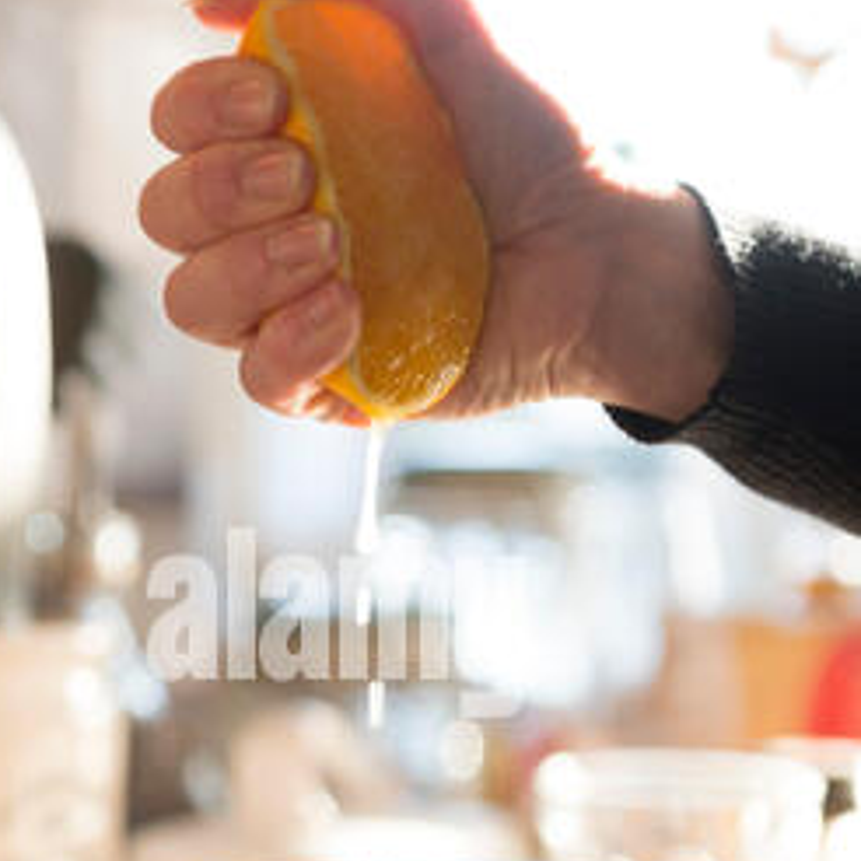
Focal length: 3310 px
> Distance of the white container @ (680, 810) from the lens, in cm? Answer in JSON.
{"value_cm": 94.6}
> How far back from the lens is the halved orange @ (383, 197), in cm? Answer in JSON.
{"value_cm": 67.1}
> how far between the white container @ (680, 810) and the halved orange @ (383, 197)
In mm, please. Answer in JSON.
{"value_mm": 319}
